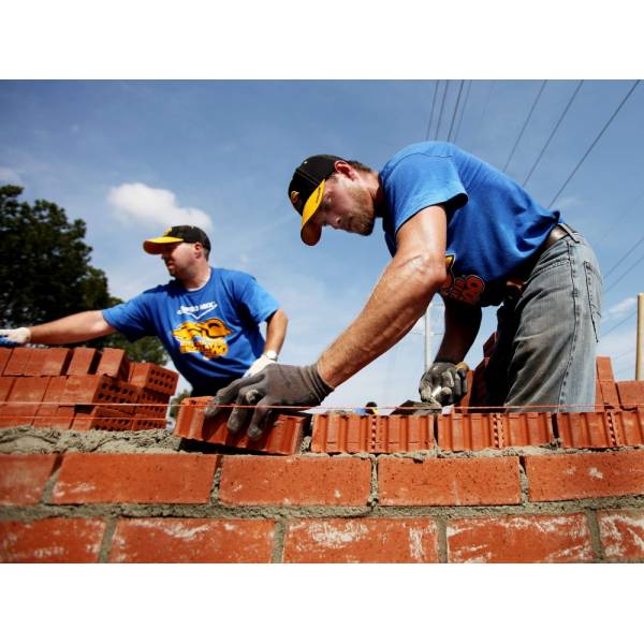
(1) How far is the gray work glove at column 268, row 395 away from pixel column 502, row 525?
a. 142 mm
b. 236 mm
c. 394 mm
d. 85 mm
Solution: c.
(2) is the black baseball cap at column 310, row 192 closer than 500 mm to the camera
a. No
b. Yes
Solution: a.
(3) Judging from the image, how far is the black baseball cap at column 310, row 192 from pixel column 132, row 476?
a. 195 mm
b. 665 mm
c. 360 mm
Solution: b.
